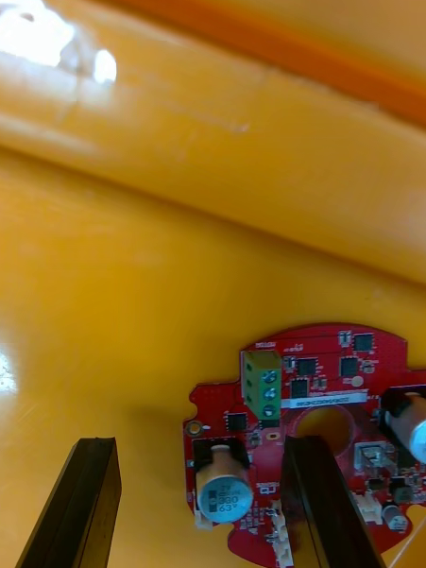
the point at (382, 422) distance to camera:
0.124 metres.
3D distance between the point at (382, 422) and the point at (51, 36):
0.146 metres.
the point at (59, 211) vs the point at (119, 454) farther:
The point at (119, 454).
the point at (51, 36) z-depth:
0.086 metres.
